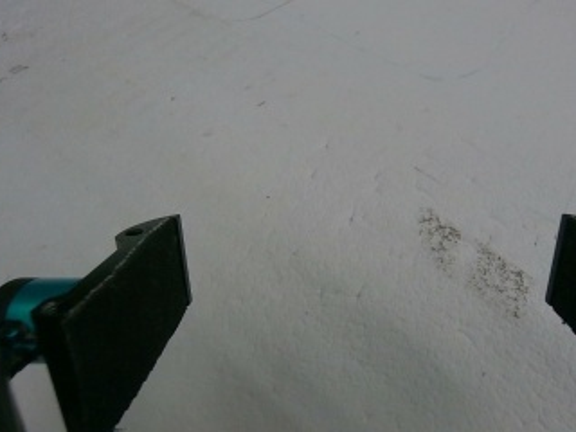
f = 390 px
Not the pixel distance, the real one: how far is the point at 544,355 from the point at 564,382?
10 mm.
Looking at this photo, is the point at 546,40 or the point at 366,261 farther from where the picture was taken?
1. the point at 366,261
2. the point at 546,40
2
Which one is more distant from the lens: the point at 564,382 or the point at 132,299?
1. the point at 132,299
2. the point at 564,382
2
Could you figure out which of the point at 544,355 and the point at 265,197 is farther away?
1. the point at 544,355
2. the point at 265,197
2
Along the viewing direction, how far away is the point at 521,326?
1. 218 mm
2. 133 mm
2
